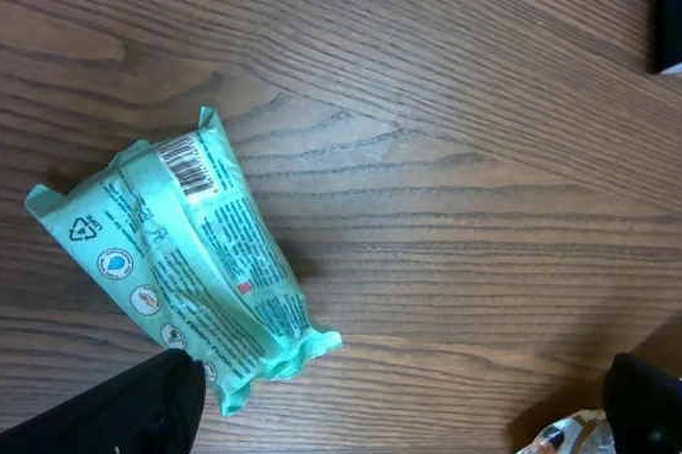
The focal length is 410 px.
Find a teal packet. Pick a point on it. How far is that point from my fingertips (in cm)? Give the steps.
Where the fingertips would meet: at (389, 375), depth ≈ 9.5 cm
Teal packet: at (156, 223), depth ≈ 16.5 cm
Ahead = object depth − fingertip depth = 16.5 − 9.5 = 7.0 cm
Right of the fingertips ≈ -9.4 cm
Down from the fingertips ≈ -3.6 cm
Straight-line distance = √(ahead² + right² + down²) = √(7.0² + (-9.4)² + (-3.6)²) = 12.3 cm
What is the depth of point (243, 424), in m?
0.224
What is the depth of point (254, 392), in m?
0.223
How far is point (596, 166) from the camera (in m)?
0.278
